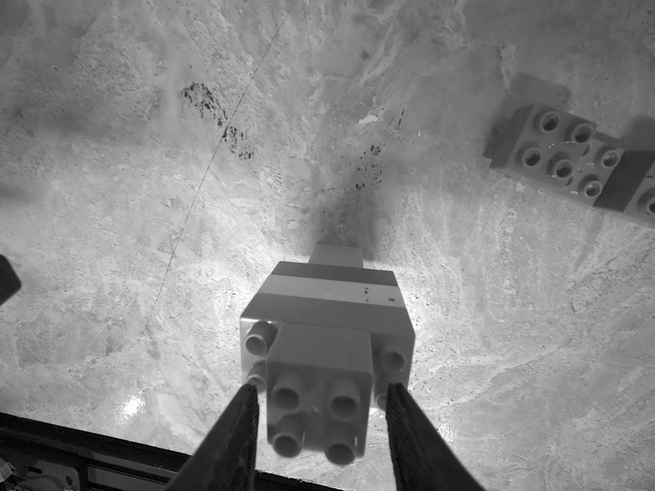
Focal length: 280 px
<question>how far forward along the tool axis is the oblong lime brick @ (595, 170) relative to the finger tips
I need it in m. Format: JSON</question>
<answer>{"answer_m": 0.096}</answer>
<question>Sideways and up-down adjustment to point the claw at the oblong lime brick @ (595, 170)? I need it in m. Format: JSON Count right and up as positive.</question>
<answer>{"right_m": 0.156, "up_m": 0.052}</answer>
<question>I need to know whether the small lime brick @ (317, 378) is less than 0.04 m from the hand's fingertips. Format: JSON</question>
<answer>{"answer": true}</answer>
